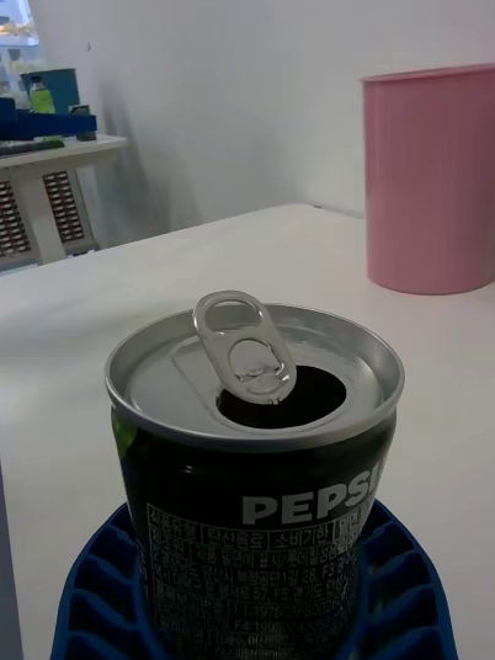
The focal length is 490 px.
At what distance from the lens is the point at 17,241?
126.50 inches

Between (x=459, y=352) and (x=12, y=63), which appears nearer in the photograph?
(x=459, y=352)

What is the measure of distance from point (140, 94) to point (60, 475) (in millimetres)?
1594

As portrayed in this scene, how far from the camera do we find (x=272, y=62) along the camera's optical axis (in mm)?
927

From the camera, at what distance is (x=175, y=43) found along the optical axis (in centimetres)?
127.9

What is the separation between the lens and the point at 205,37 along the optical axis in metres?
1.125

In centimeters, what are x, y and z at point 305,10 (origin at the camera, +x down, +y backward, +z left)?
(-52.4, -79.7, -9.6)

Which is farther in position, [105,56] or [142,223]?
[142,223]

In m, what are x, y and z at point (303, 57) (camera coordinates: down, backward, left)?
(-0.472, -0.841, -0.097)

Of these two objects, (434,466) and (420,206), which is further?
(420,206)

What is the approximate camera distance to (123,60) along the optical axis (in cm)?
168.4

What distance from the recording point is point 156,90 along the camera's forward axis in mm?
1504

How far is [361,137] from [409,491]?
642 millimetres

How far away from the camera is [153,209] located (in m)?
1.955

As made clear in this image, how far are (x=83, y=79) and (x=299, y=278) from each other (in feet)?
7.128

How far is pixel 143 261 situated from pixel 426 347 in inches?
18.52

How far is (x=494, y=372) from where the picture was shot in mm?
396

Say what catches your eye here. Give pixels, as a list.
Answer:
- can (256,485)
